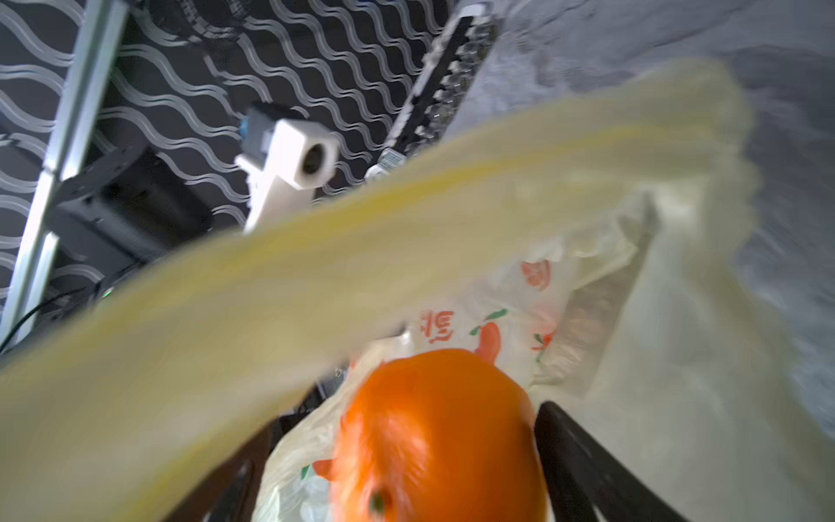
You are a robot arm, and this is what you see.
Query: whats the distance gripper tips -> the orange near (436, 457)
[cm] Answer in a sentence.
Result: The separation between the fingertips and the orange near (436, 457) measures 1.7 centimeters.
